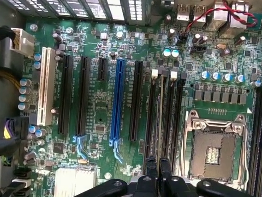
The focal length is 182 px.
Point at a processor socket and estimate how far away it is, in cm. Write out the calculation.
Location: (211, 150)
Opposite edges: (192, 148), (246, 148)
Span in the image = 246 - 192 = 54 px
Actual span ~ 6.3 cm
Depth = focal length * actual span / span in the image = 182 * 6.3 / 54 = 21.2 cm
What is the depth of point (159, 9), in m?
0.197
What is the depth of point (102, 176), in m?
0.215
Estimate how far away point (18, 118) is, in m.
0.193
